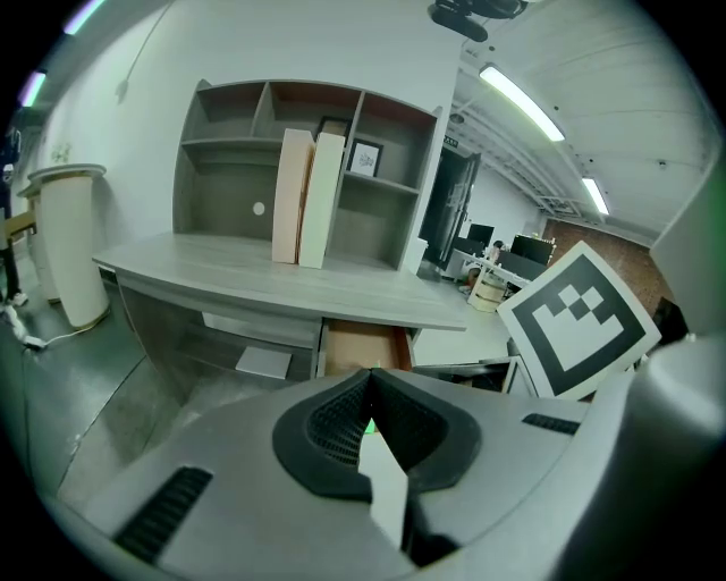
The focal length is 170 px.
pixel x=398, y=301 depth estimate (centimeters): 36.5
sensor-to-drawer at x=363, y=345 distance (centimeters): 39.4
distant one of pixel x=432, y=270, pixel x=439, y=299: pixel x=432, y=270
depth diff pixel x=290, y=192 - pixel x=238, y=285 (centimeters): 8.5
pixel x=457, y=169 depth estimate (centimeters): 282.3
